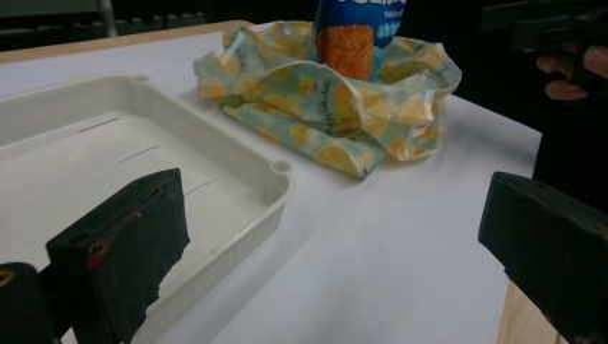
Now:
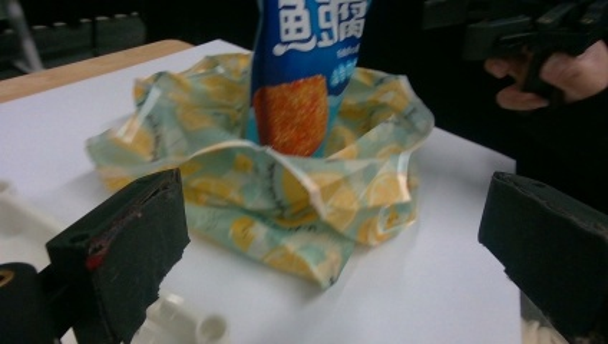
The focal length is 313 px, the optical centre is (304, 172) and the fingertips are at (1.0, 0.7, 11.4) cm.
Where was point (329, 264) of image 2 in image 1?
[364, 159]
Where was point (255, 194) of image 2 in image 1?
[312, 109]
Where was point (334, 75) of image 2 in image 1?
[380, 29]
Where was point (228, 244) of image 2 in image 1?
[289, 141]
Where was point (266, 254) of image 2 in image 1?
[316, 148]
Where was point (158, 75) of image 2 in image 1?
[241, 28]
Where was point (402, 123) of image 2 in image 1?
[434, 78]
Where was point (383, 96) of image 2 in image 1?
[420, 57]
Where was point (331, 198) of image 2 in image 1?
[370, 108]
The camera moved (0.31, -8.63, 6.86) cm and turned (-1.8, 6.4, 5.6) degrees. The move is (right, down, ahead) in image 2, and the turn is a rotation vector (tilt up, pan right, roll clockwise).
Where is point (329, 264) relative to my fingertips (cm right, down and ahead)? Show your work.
In image 1: (364, 159)
Lens distortion: small
Corrected for the turn = (364, 159) rotated by (1.8, -6.4, -5.6) degrees = (327, 145)
Disparity in y = 145 − 264 = -119 px
Pixels from centre = 145 − 172 = -27 px
Depth = (focal length × move down − pixels from centre × move ahead) ÷ disparity = (313 × (-8.63) − (-27) × 6.86) ÷ (-119) = (-2701.19 − (-185.22)) ÷ (-119) = -2515.97 ÷ (-119) = 21.1 cm
Right of the camera = (x − centre x) × depth ÷ focal length = (329 − 304) × 21.1 ÷ 313 = 1.7 cm
Down from the camera = (y − centre y) × depth ÷ focal length = (264 − 172) × 21.1 ÷ 313 = 6.2 cm
From the fingertips = (right, down, depth) − fingertips = (1.7, 6.2, 21.1) − (1.0, 0.7, 11.4) = (0.7, 5.5, 9.7) cm
Between the fingers? no
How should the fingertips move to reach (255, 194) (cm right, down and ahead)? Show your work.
In image 1: (312, 109)
Lens distortion: small
Corrected for the turn = (312, 109) rotated by (1.8, -6.4, -5.6) degrees = (270, 100)
Disparity in y = 100 − 194 = -94 px
Pixels from centre = 100 − 172 = -72 px
Depth = (focal length × move down − pixels from centre × move ahead) ÷ disparity = (313 × (-8.63) − (-72) × 6.86) ÷ (-94) = (-2701.19 − (-493.92)) ÷ (-94) = -2207.27 ÷ (-94) = 23.5 cm
Right of the camera = (x − centre x) × depth ÷ focal length = (255 − 304) × 23.5 ÷ 313 = -3.7 cm
Down from the camera = (y − centre y) × depth ÷ focal length = (194 − 172) × 23.5 ÷ 313 = 1.7 cm
From the fingertips = (right, down, depth) − fingertips = (-3.7, 1.7, 23.5) − (1.0, 0.7, 11.4) = (-4.7, 1.0, 12.1) cm
Between the fingers? no
